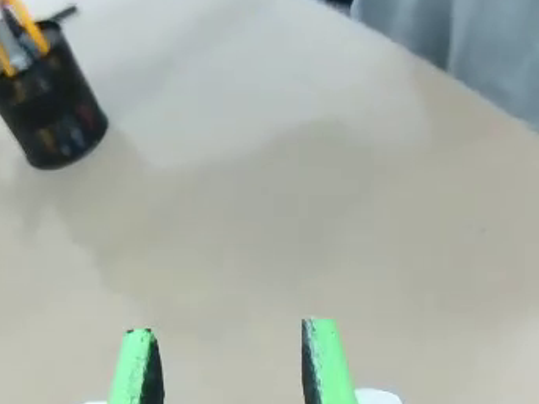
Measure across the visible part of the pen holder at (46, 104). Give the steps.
Actual size ≈ 7.3 cm
Edge pixels: (3, 120), (84, 77)
Size in the image = √((84 - 3)² + (120 - 77)²) = 92 px
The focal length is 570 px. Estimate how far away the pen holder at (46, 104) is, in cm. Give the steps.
Distance = focal length × actual size / size in the image = 570 × 7.3 / 92 = 45.2 cm
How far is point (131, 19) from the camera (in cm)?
59.0
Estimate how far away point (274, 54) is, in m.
0.485
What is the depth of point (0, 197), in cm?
46.1
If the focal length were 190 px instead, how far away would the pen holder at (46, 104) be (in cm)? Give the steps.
Distance = focal length × actual size / size in the image = 190 × 7.3 / 92 = 15.1 cm
